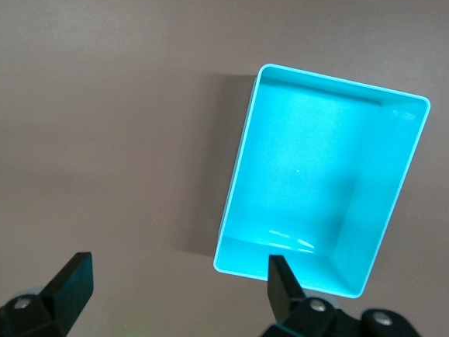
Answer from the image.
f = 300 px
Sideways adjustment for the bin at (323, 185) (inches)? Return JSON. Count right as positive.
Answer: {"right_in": 9.0}
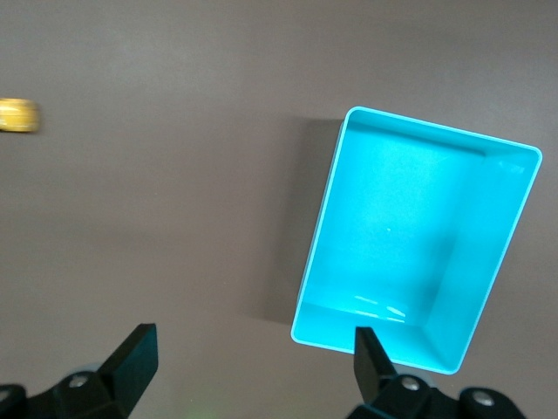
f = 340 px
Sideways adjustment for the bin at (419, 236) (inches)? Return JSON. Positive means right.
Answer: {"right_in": 9.0}
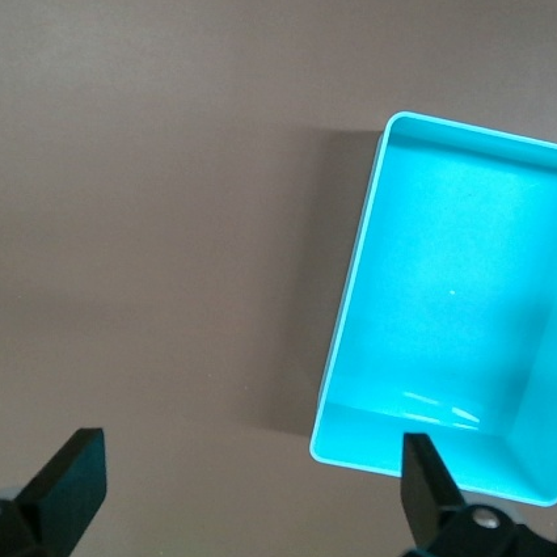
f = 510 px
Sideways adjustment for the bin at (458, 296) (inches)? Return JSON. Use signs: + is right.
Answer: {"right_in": 7.4}
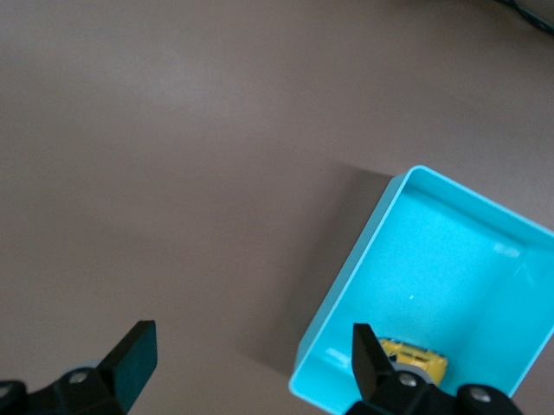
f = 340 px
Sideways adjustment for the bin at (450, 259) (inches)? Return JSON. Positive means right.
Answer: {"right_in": 10.3}
